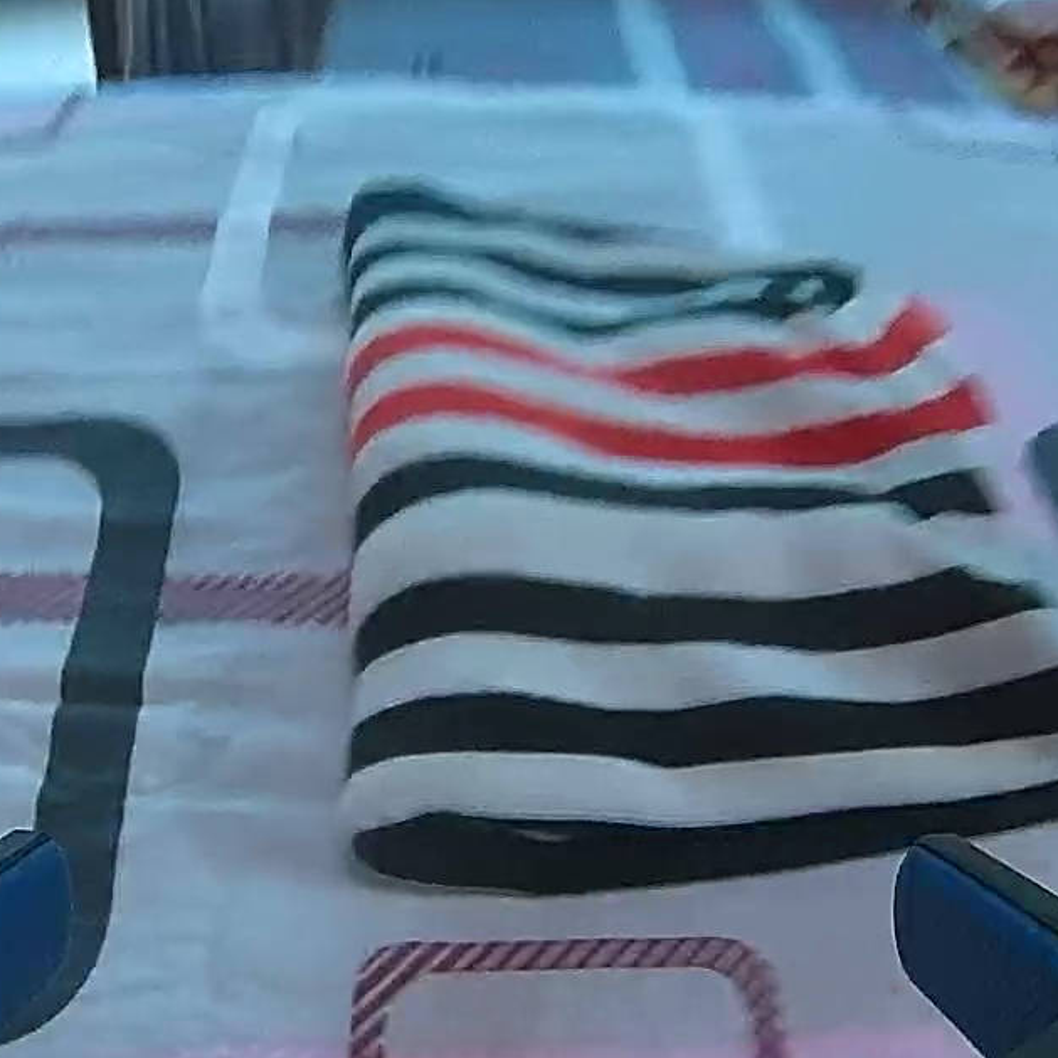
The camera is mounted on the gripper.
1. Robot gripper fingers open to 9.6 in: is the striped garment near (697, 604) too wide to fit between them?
No.
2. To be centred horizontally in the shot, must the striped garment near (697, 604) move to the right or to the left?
left
